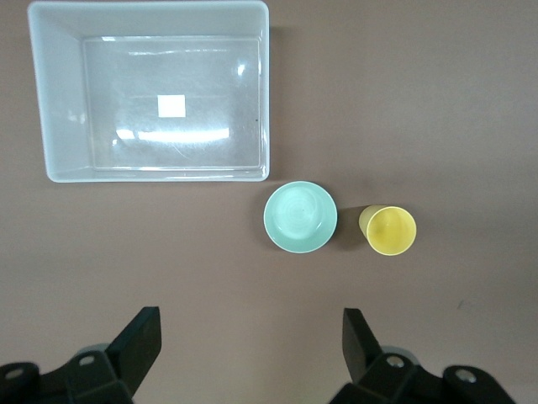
If the left and right halves of the photo were swapped, would the cup end up in the left half? Answer: yes
To place a caption next to the cup inside the gap between the cup and the gripper, should it sit to the right or left of the cup? Answer: left
